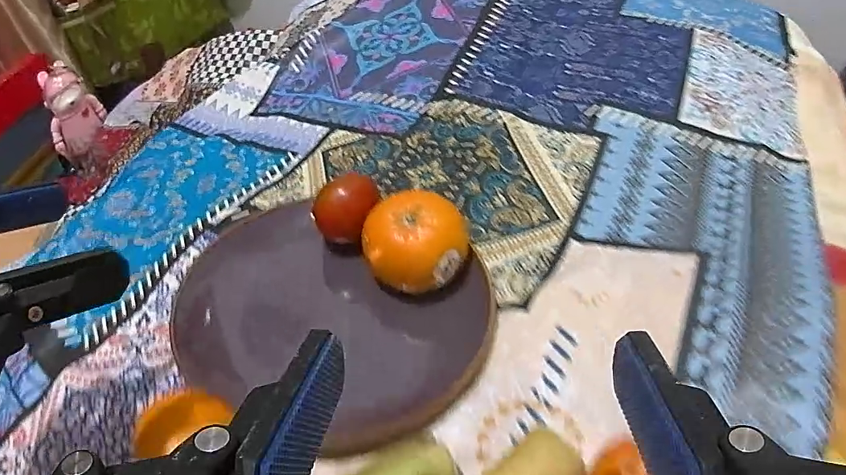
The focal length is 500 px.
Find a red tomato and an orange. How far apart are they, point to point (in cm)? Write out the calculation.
Red tomato: at (346, 207), depth ≈ 30.7 cm
Orange: at (415, 240), depth ≈ 28.1 cm
Difference across the image ≈ 5.1 cm
Depth difference = 30.7 - 28.1 = 2.6 cm
Total distance = sqrt(difference across the image^2 + depth difference^2) = sqrt(5.1^2 + 2.6^2) = 5.7 cm
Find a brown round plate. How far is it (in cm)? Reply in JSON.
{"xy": [265, 296], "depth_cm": 29.0}
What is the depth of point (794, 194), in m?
0.329
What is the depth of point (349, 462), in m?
0.216
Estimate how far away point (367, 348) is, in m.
0.269
